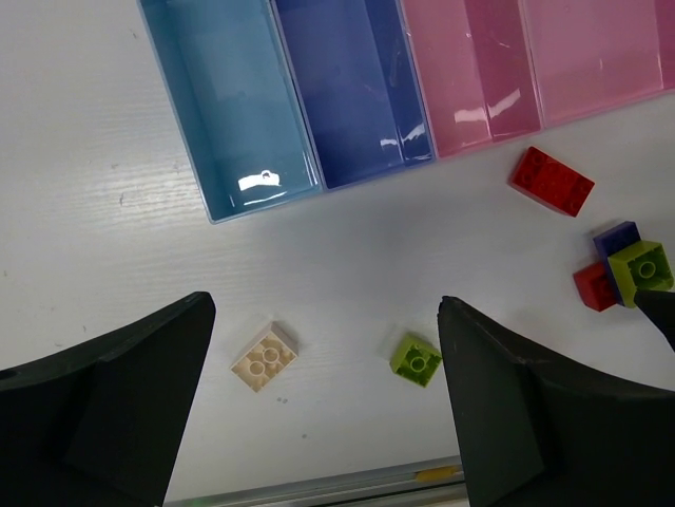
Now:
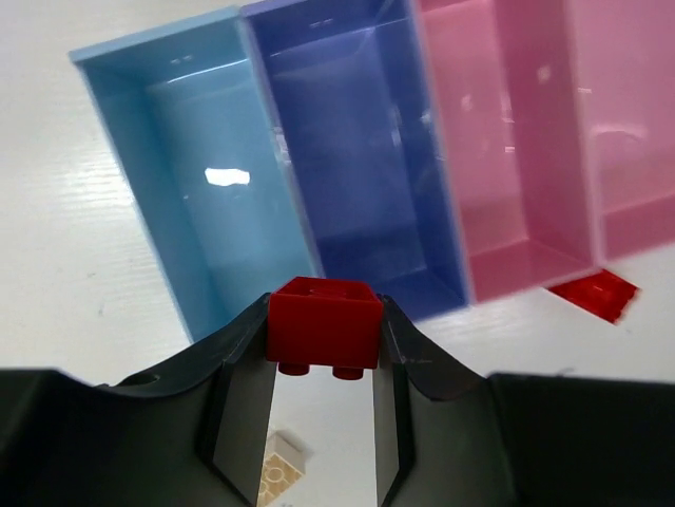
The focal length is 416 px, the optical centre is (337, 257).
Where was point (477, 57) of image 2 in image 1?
out of view
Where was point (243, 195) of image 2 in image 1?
[246, 95]
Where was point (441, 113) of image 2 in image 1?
[412, 27]
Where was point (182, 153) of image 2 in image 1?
[197, 58]
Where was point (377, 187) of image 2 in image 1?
[359, 90]
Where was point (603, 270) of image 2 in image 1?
[560, 166]
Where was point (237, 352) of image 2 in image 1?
on the gripper
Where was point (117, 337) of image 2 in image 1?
[134, 224]
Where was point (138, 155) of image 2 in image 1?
[162, 37]
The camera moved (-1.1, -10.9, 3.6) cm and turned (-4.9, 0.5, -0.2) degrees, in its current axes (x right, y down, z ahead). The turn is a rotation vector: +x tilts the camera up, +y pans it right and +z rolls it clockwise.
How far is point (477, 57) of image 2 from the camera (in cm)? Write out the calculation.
In image 1: out of view, so can't triangulate
Estimated depth ≈ 25.5 cm
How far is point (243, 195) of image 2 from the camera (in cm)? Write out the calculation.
In image 1: (246, 95)
Lens distortion: small
With the camera's turn undone = (246, 95) rotated by (4.9, -0.5, 0.2) degrees = (239, 52)
Disparity in y = 52 - 195 = -143 px
Pixels from centre = 52 - 257 = -205 px
Depth = (focal length · move down - pixels from centre · move ahead) / disparity = (416 · (-10.9) - (-205) · 3.6) / (-143) = (-4534.4 - (-738)) / (-143) = -3796.4 / (-143) = 26.5 cm
